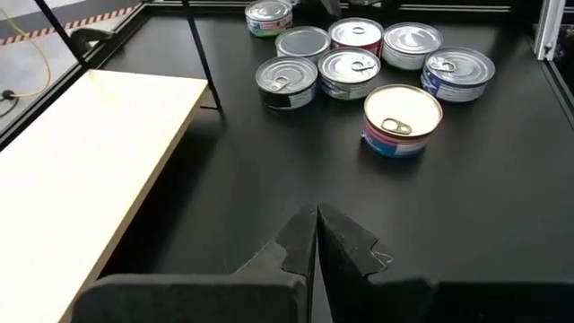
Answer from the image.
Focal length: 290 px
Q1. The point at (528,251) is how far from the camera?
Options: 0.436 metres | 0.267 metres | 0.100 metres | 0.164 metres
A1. 0.267 metres

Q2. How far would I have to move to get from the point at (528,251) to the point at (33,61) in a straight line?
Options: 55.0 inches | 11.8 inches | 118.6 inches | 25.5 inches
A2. 118.6 inches

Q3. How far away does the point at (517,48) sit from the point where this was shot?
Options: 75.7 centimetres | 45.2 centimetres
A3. 45.2 centimetres

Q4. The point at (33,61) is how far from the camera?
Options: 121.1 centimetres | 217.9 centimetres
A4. 217.9 centimetres

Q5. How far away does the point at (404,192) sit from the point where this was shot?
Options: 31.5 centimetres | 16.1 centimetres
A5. 31.5 centimetres

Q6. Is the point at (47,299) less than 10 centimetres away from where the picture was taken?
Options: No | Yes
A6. No

